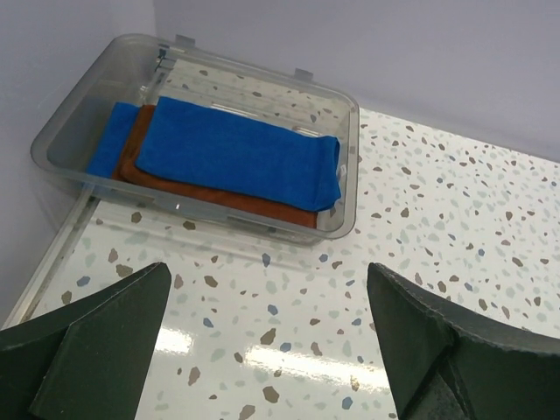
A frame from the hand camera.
Are the camera and pixel column 488, row 261 less than 1 m apart? Return a boolean.

True

If you measured straight from pixel column 500, row 166 to pixel column 275, row 367 with a ruler, what would you get (meters)? Use a full sentence.

The distance separating pixel column 500, row 166 and pixel column 275, row 367 is roughly 0.641 m.

What's the depth to pixel column 59, row 271 (meters)? Use a full sentence.

In camera coordinates, pixel column 59, row 271 has a depth of 0.430 m.

Camera-to-pixel column 458, row 79 range (meters)? Tell me briefly.

The depth at pixel column 458, row 79 is 0.692 m.

Estimate the camera's range to pixel column 275, row 367. Measure in meters. Use a full sentence.

The distance from the camera to pixel column 275, row 367 is 0.423 m.

Kindly provide the distance between pixel column 256, row 256 and pixel column 458, row 79. Measure in meters. Use a full sentence.

Between pixel column 256, row 256 and pixel column 458, row 79, the distance is 0.557 m.

